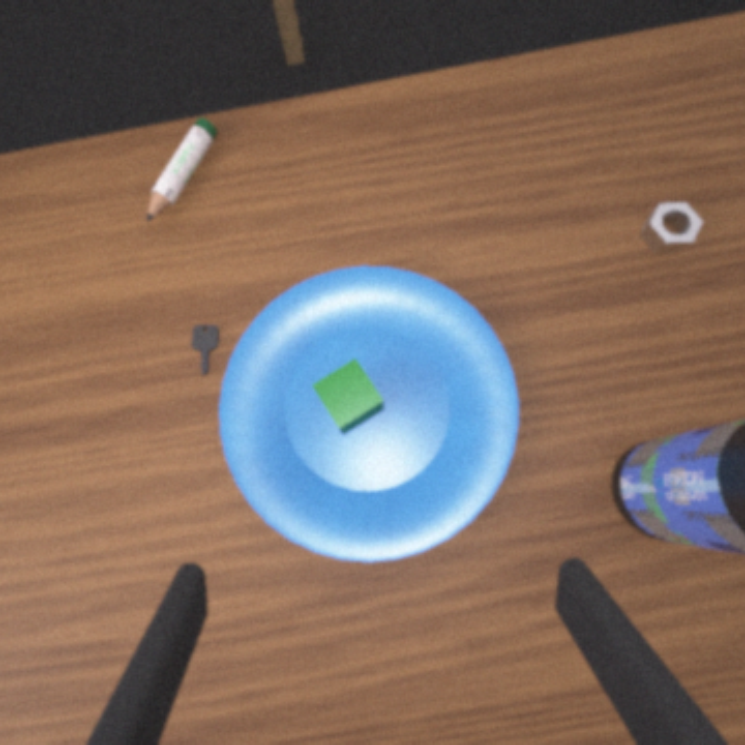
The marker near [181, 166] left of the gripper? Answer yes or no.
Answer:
Yes.
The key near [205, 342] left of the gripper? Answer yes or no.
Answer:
Yes.
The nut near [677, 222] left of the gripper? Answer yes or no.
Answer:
No.
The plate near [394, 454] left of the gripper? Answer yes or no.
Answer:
No.
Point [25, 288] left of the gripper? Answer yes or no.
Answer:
Yes.
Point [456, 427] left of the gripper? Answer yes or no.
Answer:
No.
